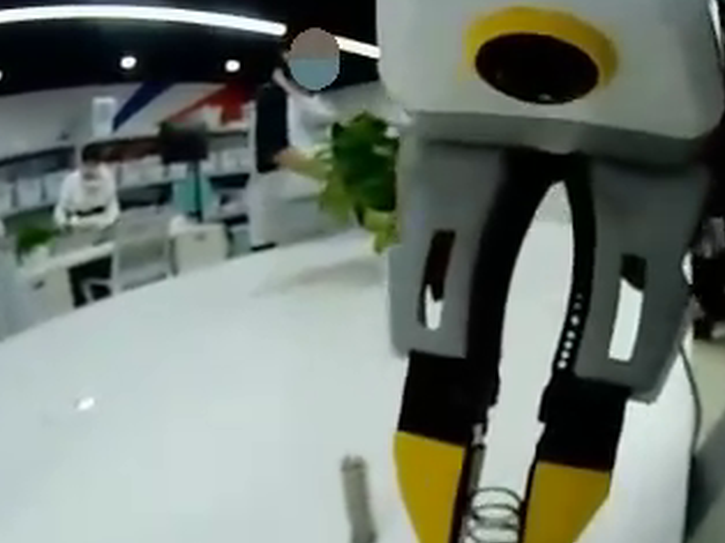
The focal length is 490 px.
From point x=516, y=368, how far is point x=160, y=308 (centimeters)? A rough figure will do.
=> 72 centimeters
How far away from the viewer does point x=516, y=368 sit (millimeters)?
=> 486 millimeters
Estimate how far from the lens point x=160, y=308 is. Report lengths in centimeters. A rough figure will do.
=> 93 centimeters
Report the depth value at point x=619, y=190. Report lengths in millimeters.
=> 112 millimeters
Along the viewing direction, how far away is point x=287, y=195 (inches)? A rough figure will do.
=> 66 inches
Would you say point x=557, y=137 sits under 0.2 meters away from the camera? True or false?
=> True
